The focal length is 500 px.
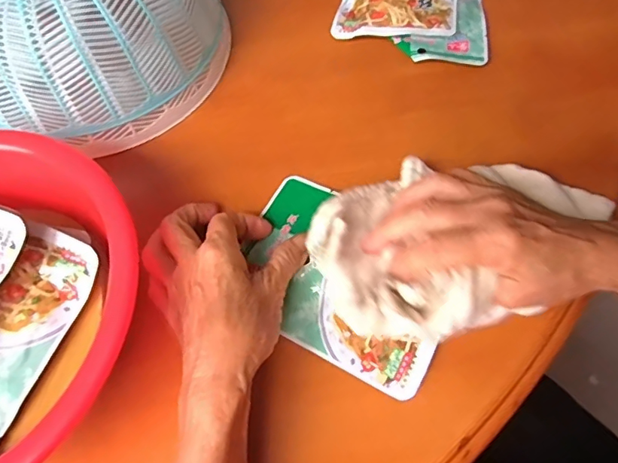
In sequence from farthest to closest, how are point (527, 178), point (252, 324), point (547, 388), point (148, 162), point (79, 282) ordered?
point (547, 388), point (148, 162), point (527, 178), point (79, 282), point (252, 324)

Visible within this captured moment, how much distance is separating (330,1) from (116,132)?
0.239 metres

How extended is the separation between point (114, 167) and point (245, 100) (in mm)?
126

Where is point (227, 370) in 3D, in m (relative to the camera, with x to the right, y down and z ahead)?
(-0.043, 0.072, 0.270)

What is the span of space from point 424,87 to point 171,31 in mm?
211

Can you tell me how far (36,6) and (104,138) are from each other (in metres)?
0.104

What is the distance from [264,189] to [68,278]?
0.158 metres

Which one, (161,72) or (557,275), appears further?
(161,72)

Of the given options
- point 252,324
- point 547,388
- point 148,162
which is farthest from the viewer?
point 547,388

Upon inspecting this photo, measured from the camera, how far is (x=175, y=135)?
1.407ft

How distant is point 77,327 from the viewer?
31.6 centimetres

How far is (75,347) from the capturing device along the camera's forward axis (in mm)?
312

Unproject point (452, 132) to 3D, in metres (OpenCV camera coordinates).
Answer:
(0.118, -0.082, 0.406)

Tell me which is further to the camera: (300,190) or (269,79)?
(269,79)

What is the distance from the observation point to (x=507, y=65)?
1.400 feet

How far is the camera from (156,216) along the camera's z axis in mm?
400

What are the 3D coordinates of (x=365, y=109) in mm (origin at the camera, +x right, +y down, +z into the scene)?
(48, -105, 423)

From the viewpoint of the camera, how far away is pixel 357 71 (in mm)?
434

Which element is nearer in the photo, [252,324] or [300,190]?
[252,324]

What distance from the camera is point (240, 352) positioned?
276 mm

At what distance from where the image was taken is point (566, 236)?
0.951ft

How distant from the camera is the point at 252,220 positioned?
36.3cm

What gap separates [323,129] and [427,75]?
0.101 m
